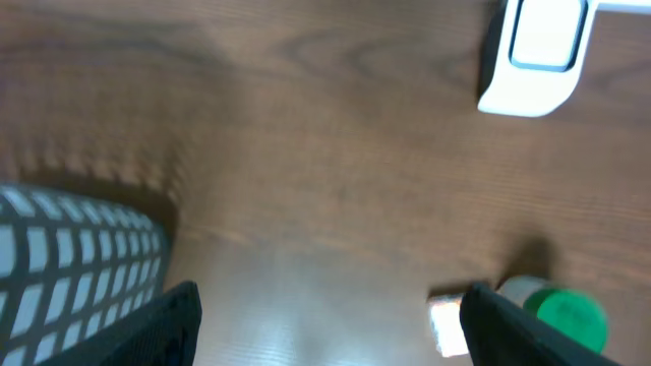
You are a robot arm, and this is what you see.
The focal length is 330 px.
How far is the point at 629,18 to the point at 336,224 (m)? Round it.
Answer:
0.46 metres.
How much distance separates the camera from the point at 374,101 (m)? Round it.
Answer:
0.42 metres.
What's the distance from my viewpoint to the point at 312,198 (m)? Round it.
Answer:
0.41 metres.
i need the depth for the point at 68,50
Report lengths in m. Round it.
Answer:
0.44 metres.
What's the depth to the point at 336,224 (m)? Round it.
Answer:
0.40 metres.
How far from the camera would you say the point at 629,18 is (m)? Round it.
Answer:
0.42 metres.
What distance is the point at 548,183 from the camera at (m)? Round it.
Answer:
0.40 metres.
